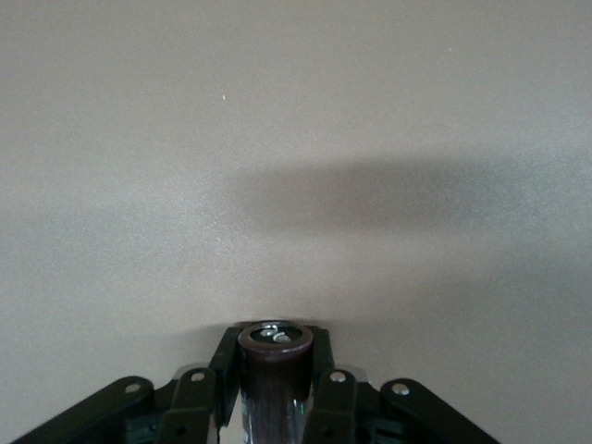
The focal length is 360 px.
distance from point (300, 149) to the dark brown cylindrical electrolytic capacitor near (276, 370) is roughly 9.1 centimetres
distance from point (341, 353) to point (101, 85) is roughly 16.3 centimetres
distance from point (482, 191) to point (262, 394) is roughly 12.2 centimetres
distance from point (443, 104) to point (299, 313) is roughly 11.0 centimetres
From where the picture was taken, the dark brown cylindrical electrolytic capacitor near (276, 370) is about 13.0 centimetres away.
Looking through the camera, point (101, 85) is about 16.1 centimetres away.
